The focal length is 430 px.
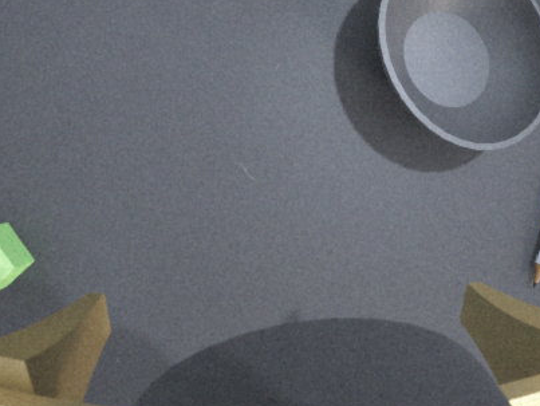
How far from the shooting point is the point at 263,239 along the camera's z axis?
207 millimetres

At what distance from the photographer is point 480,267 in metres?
0.218

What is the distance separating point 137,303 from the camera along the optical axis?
8.06 inches

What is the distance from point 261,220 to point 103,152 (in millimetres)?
85

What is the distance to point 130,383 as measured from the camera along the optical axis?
8.17 inches

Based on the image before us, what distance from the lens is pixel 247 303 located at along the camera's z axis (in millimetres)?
209

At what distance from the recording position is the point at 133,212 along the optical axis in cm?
20.1

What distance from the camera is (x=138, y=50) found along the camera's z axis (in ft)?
0.642

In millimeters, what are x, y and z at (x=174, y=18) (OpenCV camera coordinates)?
(-48, -93, 196)

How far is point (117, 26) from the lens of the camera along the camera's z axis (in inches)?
7.63

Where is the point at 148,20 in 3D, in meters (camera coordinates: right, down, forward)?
(-0.062, -0.091, 0.195)
